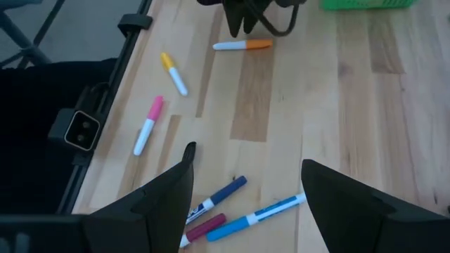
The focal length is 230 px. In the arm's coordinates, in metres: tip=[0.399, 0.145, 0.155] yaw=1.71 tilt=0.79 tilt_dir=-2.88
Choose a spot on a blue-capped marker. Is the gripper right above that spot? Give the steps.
Blue-capped marker: at (221, 195)
Where the gripper would land: (252, 202)
Gap right in the image ≈ -0.035 m
Gap up in the image ≈ 0.007 m
Image right, in the arm's axes = (cos(yaw), sin(yaw)) = (cos(1.71), sin(1.71)) = (-0.139, 0.990)
Image up, in the arm's axes = (-sin(yaw), cos(yaw)) = (-0.990, -0.139)
Move = gap right × image right + gap up × image up = -0.035 × (-0.139, 0.990) + 0.007 × (-0.990, -0.139) = (-0.002, -0.036) m
Target = tip + move = (0.399, 0.145) + (-0.002, -0.036) = (0.397, 0.109) m
Distance to move = √((-0.002)² + (-0.036)²) = 0.036 m
Lined up (within 0.02 m)? 0.036 ≥ 0.02, so no
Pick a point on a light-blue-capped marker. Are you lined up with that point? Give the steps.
Light-blue-capped marker: at (247, 221)
Where the gripper would land: (252, 202)
Gap right in the image ≈ -0.006 m
Gap up in the image ≈ -0.019 m
Image right, in the arm's axes = (cos(yaw), sin(yaw)) = (cos(1.71), sin(1.71)) = (-0.139, 0.990)
Image up, in the arm's axes = (-sin(yaw), cos(yaw)) = (-0.990, -0.139)
Move = gap right × image right + gap up × image up = -0.006 × (-0.139, 0.990) + (-0.019) × (-0.990, -0.139) = (0.020, -0.003) m
Target = tip + move = (0.399, 0.145) + (0.020, -0.003) = (0.419, 0.142) m
Distance to move = √(0.020² + (-0.003)²) = 0.02022 m
Lined up (within 0.02 m)? 0.02022 ≥ 0.02, so no
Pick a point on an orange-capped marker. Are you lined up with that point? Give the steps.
Orange-capped marker: at (250, 44)
Where the gripper would land: (252, 202)
Gap right in the image ≈ 0.008 m
Gap up in the image ≈ 0.224 m
Image right, in the arm's axes = (cos(yaw), sin(yaw)) = (cos(1.71), sin(1.71)) = (-0.139, 0.990)
Image up, in the arm's axes = (-sin(yaw), cos(yaw)) = (-0.990, -0.139)
Move = gap right × image right + gap up × image up = 0.008 × (-0.139, 0.990) + 0.224 × (-0.990, -0.139) = (-0.223, -0.023) m
Target = tip + move = (0.399, 0.145) + (-0.223, -0.023) = (0.176, 0.122) m
Distance to move = √((-0.223)² + (-0.023)²) = 0.224 m
Lined up (within 0.02 m)? 0.224 ≥ 0.02, so no
